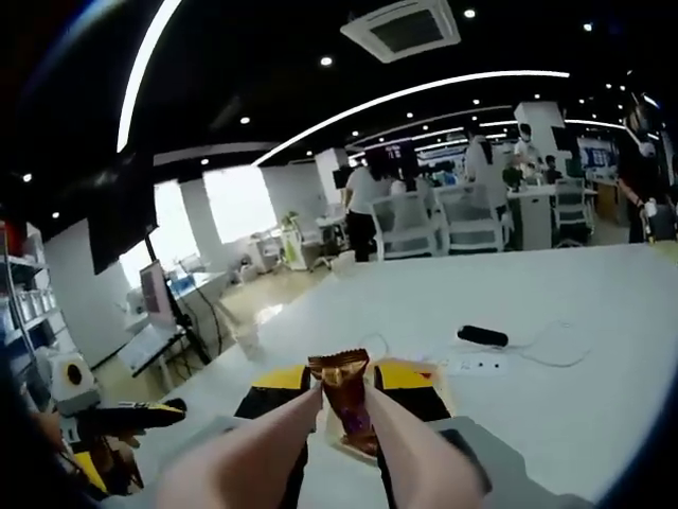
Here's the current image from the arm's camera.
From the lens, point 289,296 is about 296.2 centimeters away.
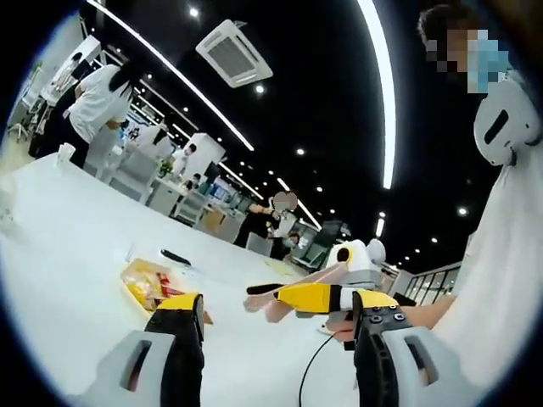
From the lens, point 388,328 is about 6.0 centimeters away.
